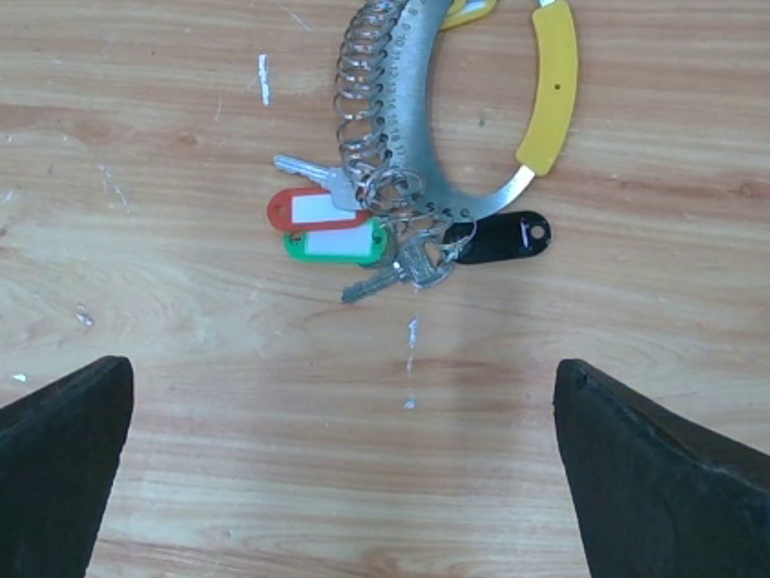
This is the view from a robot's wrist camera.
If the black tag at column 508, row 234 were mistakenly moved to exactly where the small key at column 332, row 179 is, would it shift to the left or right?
Left

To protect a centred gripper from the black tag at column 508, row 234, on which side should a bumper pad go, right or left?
Right

